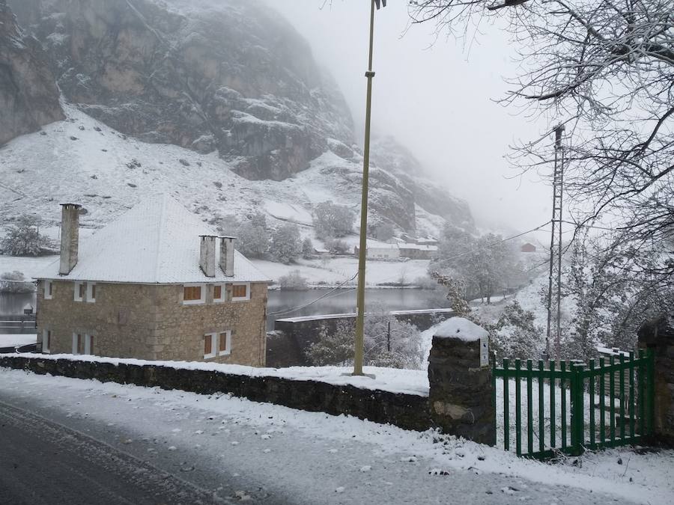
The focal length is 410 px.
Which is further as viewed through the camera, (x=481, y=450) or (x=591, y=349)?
(x=591, y=349)

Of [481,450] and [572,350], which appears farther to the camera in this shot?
[572,350]

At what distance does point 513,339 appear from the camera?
84.5 ft

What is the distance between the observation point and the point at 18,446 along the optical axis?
5.38m

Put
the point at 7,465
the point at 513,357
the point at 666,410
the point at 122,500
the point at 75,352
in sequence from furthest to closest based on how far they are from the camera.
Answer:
the point at 513,357 → the point at 75,352 → the point at 666,410 → the point at 7,465 → the point at 122,500

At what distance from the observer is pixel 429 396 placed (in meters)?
5.39

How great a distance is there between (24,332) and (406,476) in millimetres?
37012

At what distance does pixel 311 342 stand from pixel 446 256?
42.9 metres

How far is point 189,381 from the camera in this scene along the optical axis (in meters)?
7.75

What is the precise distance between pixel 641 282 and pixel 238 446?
710 cm

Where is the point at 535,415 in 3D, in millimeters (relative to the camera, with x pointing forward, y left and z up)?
(8516, -4141, -3400)

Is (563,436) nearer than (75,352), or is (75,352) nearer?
(563,436)

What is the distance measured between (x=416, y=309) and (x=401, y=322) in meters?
13.4

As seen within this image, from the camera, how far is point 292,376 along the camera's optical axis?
6715 mm

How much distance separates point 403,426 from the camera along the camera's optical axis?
558 centimetres

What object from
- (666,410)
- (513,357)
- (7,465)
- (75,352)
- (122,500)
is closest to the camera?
(122,500)

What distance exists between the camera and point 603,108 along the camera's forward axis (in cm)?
503

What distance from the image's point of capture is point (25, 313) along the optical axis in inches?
1298

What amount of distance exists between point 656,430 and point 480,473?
10.9ft

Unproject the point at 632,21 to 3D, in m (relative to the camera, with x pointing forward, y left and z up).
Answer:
(4.49, -3.24, 2.54)

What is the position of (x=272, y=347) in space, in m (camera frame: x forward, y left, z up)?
(30.16, 4.78, -7.02)

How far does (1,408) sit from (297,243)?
69.1 metres

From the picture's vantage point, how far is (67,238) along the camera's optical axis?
21.3 meters
